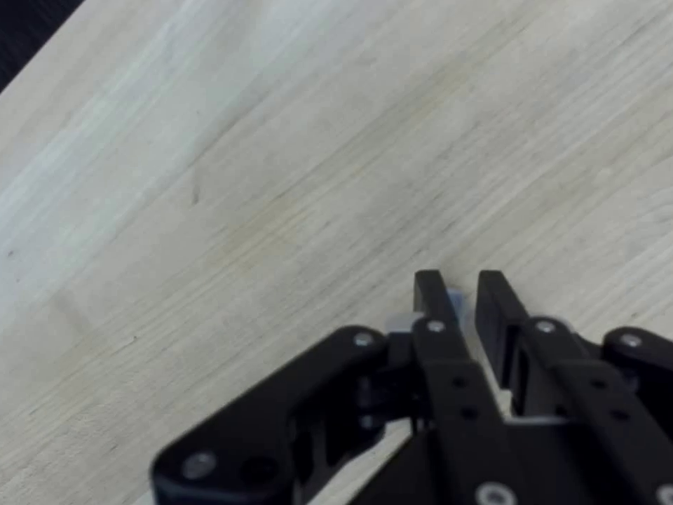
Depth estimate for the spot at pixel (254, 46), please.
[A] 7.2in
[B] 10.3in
A
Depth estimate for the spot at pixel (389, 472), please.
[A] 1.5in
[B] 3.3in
B
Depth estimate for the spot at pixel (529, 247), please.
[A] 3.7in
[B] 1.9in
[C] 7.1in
C
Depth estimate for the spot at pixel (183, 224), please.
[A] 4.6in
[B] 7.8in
B
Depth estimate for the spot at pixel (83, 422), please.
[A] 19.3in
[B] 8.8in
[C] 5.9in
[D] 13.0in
B
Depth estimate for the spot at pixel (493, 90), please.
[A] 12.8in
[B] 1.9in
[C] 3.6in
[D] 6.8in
D
